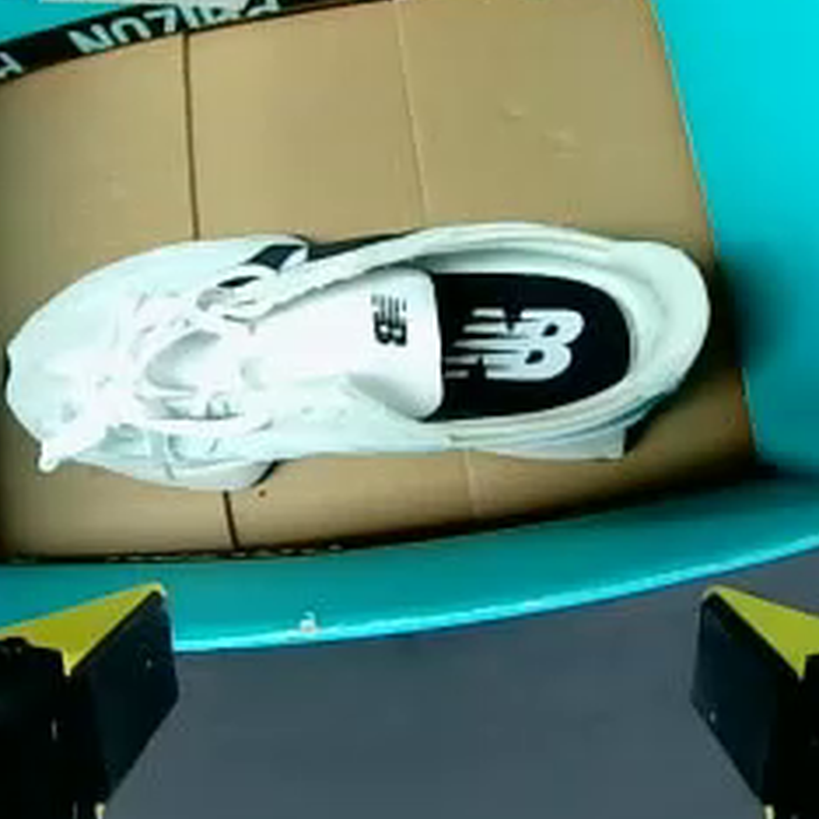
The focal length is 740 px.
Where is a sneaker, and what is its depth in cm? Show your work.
Position in the image: (194, 362)
Edge pixels: (348, 243), (365, 452)
Apparent size = sqrt((365 - 348)^2 + (452 - 243)^2) = 210 px
Actual size ≈ 7.3 cm
Depth = focal length * actual size / apparent size = 740 * 7.3 / 210 = 25.7 cm
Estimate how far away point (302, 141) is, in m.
0.36
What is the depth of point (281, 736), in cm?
31.8
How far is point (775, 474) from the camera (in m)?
0.31
